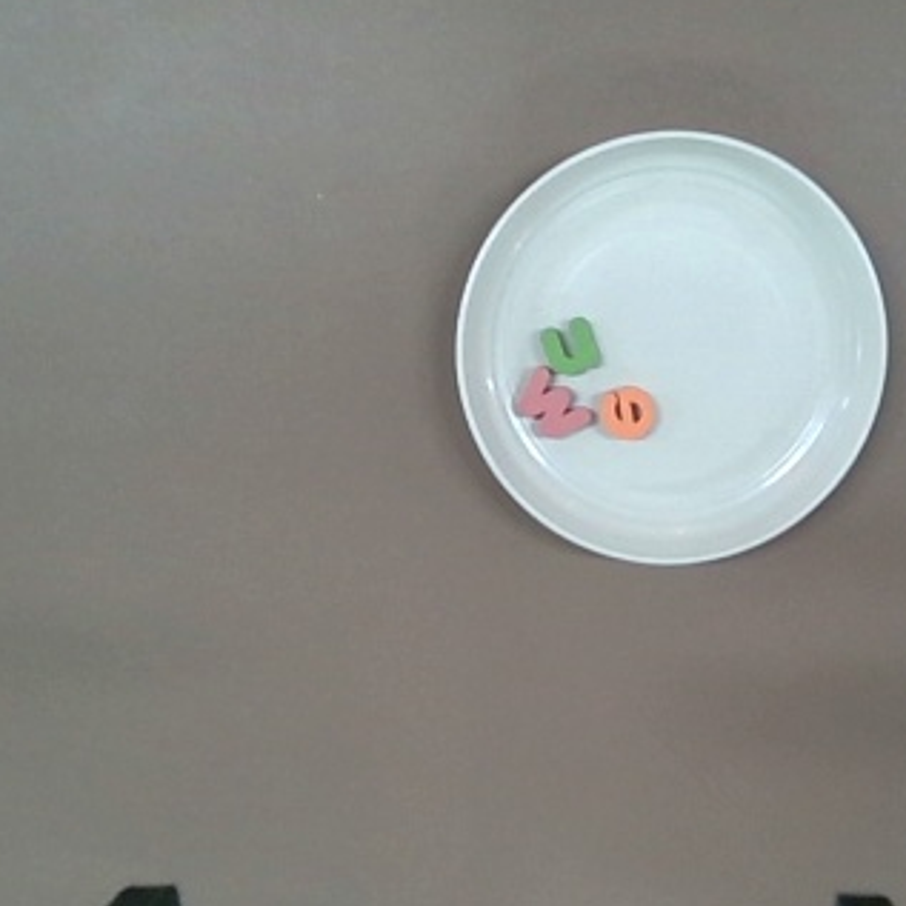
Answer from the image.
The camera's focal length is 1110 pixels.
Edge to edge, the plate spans 19.8 centimetres.
